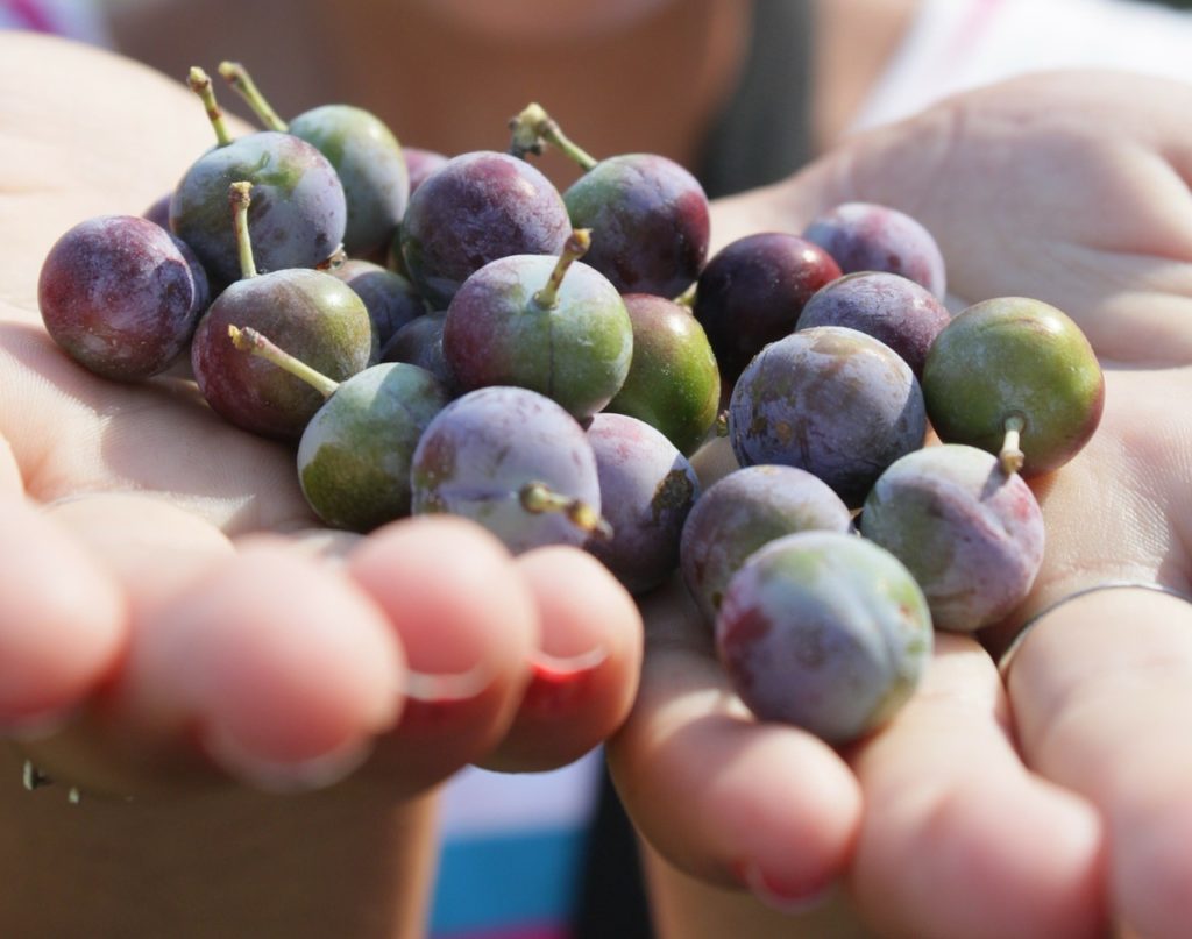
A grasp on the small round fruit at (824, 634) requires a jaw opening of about 1 inch.
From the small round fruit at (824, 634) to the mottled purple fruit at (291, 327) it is 3 inches.
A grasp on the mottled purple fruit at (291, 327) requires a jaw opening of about 1 inch.
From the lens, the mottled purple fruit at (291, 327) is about 9 inches away.
